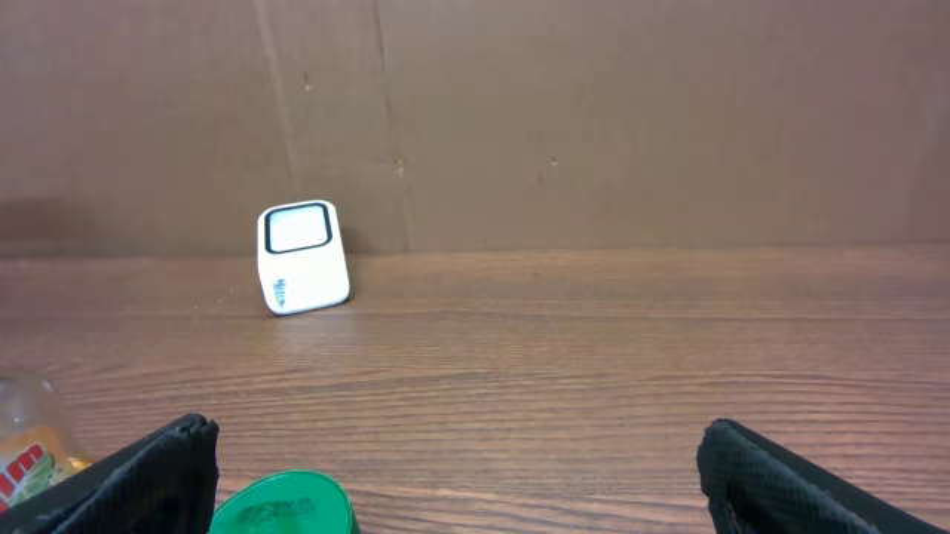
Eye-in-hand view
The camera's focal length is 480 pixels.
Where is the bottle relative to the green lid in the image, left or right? left
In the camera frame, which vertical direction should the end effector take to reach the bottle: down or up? down
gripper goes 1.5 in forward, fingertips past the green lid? No.
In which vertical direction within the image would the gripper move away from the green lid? up
